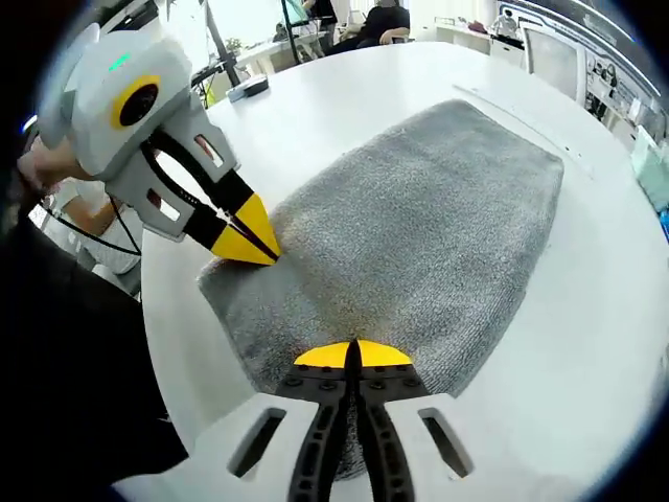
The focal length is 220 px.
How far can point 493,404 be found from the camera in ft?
0.283

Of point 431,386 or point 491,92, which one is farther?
point 491,92

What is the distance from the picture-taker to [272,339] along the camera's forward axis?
11.7 centimetres

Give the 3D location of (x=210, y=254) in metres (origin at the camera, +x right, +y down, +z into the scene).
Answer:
(-0.125, 0.010, 0.175)

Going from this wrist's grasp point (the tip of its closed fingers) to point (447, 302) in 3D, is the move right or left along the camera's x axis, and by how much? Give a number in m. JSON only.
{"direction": "right", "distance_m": 0.045}

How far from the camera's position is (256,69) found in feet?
7.003

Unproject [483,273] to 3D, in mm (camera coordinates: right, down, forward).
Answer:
(82, 18, 114)

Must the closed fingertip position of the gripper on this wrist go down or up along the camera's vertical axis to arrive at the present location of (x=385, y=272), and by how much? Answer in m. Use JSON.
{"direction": "up", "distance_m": 0.038}

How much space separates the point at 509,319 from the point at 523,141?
21.5 cm

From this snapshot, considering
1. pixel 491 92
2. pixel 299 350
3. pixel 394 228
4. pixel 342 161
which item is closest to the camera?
pixel 299 350

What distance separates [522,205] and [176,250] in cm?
33.1

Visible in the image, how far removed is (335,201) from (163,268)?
0.655ft

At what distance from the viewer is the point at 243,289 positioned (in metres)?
0.137

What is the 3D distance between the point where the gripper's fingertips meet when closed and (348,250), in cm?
5.3

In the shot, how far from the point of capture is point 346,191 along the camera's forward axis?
0.527ft

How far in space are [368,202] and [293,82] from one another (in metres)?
0.436

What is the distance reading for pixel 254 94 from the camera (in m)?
0.392

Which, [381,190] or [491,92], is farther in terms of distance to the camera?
[491,92]

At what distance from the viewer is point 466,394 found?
0.095 m

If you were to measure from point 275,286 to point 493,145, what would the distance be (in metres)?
0.241

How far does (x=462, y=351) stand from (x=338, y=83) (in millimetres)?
442

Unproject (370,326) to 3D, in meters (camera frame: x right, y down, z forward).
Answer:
(0.013, 0.046, 0.115)

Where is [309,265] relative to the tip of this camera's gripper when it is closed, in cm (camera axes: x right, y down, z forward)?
(-3.5, -4.2, 0.9)

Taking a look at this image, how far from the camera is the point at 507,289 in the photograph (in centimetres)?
10.7

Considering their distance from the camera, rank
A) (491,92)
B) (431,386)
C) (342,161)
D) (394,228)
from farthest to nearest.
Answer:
(491,92), (342,161), (394,228), (431,386)

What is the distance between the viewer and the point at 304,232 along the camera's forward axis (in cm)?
14.8

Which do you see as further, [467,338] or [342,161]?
[342,161]
